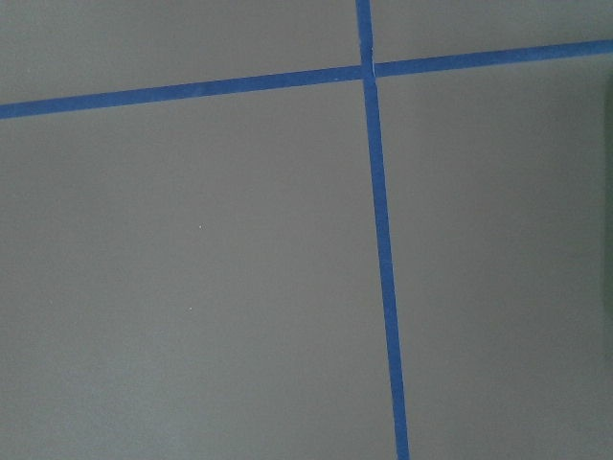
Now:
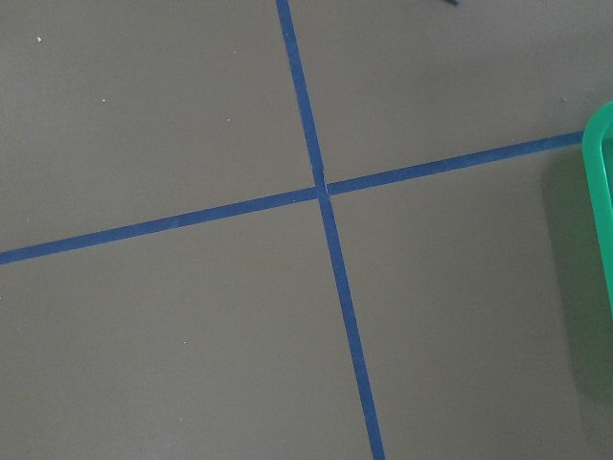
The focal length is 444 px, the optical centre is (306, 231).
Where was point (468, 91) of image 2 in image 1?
out of view
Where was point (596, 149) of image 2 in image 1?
out of view
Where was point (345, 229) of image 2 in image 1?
[389, 118]
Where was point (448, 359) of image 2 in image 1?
[480, 270]
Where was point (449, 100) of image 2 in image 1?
out of view
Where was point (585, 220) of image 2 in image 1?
out of view
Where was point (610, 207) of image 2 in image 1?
out of view
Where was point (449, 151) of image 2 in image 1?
[516, 41]
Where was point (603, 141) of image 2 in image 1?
out of view
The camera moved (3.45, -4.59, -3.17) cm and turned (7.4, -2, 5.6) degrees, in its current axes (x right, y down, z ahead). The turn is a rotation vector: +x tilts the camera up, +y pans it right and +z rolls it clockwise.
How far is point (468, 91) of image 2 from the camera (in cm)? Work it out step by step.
Match in image 1: out of view, so can't triangulate
Estimated depth ≈ 36.5 cm
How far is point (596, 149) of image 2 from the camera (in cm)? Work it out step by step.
Match in image 1: out of view, so can't triangulate
Estimated depth ≈ 32.6 cm
